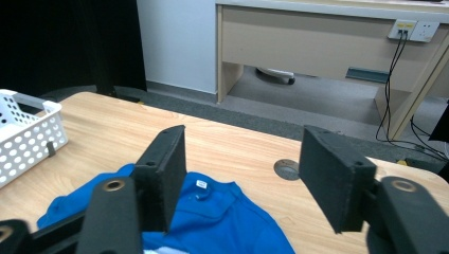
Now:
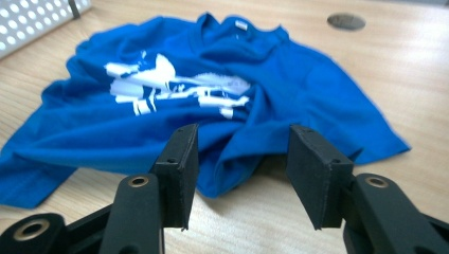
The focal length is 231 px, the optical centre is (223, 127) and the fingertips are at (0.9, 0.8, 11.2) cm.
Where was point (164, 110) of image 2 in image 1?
out of view
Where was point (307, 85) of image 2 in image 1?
[254, 252]
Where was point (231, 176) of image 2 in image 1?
out of view
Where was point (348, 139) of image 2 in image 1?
out of view
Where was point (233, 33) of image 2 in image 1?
[193, 191]
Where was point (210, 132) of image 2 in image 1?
out of view
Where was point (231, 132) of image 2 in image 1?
out of view
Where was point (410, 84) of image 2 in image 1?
[337, 248]
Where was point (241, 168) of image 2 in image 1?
out of view
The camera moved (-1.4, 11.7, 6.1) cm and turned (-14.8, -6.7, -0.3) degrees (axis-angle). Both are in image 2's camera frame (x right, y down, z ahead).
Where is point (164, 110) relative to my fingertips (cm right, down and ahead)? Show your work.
Match in image 1: out of view, so can't triangulate
Depth by eye ≈ 18.4 cm
Right of the camera = (x - centre x) × depth / focal length = (164 - 223) × 18.4 / 231 = -4.7 cm
Down from the camera = (y - centre y) × depth / focal length = (110 - 127) × 18.4 / 231 = -1.4 cm
Offset = (right, down, depth) - fingertips = (-4.7, -1.4, 18.4) - (0.9, 0.8, 11.2) = (-5.6, -2.2, 7.2) cm
Between the fingers? no
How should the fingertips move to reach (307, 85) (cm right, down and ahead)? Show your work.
Match in image 1: (254, 252)
Lens distortion: small
With the camera's turn undone = (254, 252) rotated by (14.8, 6.7, 0.3) degrees = (277, 185)
Disparity in y = 185 - 85 = 100 px
Pixels from centre = 185 - 127 = 58 px
Depth = (focal length × move down - pixels from centre × move ahead) / disparity = (231 × 11.7 - 58 × 6.1) / 100 = (2702.7 - 353.8) / 100 = 2348.9 / 100 = 23.5 cm
Right of the camera = (x - centre x) × depth / focal length = (307 - 223) × 23.5 / 231 = 8.5 cm
Down from the camera = (y - centre y) × depth / focal length = (85 - 127) × 23.5 / 231 = -4.3 cm
Offset = (right, down, depth) - fingertips = (8.5, -4.3, 23.5) - (0.9, 0.8, 11.2) = (7.6, -5.1, 12.3) cm
Between the fingers? no
